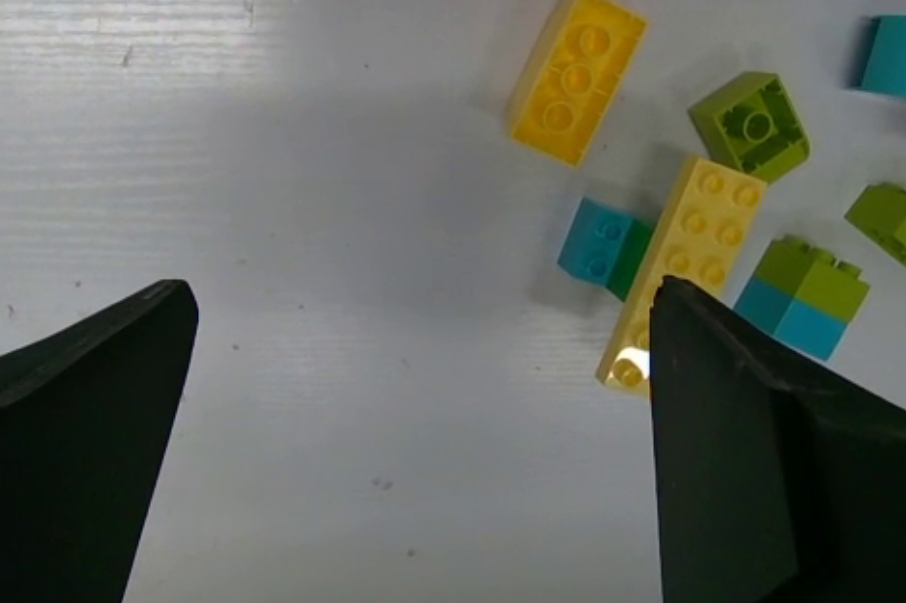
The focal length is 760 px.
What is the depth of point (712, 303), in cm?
12.6
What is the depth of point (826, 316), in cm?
32.3
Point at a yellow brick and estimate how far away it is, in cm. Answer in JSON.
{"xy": [586, 45], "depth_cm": 28.7}
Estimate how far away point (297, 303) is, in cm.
31.8
